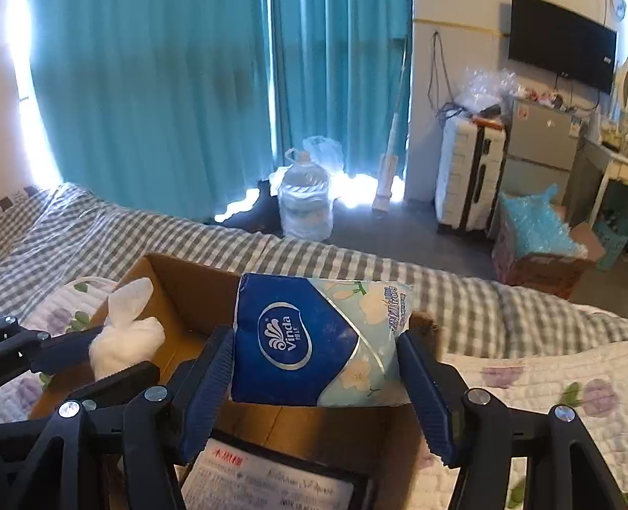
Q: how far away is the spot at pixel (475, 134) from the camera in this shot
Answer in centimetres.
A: 126.5 centimetres.
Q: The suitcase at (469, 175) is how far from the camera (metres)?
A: 1.391 metres.
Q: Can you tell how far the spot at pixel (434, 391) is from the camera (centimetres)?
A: 7.8 centimetres.
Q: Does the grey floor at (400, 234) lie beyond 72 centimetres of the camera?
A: Yes.
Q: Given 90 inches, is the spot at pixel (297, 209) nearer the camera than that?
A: Yes.
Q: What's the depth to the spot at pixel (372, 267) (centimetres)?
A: 35.1 centimetres.
